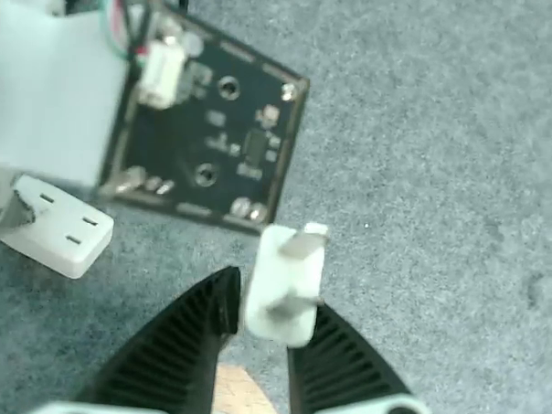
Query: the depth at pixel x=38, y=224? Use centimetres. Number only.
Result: 18.8
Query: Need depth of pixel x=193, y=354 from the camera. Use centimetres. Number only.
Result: 9.5
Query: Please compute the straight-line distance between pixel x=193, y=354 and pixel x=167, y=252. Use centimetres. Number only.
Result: 12.7
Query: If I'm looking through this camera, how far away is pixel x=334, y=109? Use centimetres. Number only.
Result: 22.9
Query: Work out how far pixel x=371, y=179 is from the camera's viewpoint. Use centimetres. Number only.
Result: 23.3
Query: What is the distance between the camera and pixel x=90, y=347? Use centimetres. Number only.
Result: 21.0
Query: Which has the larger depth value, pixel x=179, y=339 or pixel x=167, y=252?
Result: pixel x=167, y=252
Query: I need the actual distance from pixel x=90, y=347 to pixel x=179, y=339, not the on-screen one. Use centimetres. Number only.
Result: 13.9
